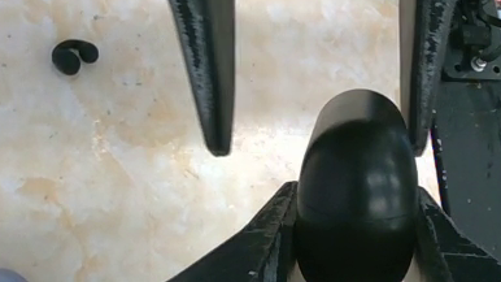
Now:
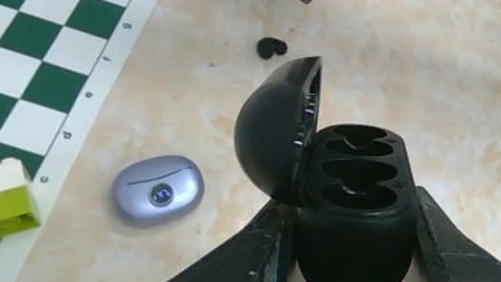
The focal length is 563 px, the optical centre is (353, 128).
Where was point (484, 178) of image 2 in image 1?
hidden
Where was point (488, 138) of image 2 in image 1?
hidden
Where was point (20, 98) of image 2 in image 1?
out of view
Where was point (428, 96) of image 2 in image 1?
[298, 66]
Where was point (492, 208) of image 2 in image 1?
hidden
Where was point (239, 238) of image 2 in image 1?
on the gripper
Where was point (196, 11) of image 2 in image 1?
out of view
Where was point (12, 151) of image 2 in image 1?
out of view
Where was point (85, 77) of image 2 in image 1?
out of view
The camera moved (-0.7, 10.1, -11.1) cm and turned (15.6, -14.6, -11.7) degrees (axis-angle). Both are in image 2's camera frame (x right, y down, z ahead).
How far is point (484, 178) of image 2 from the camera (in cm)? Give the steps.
Same point in image 1: hidden, so can't triangulate
Depth ≈ 50.2 cm
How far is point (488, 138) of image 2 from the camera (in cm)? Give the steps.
Same point in image 1: hidden, so can't triangulate
Depth ≈ 52.4 cm
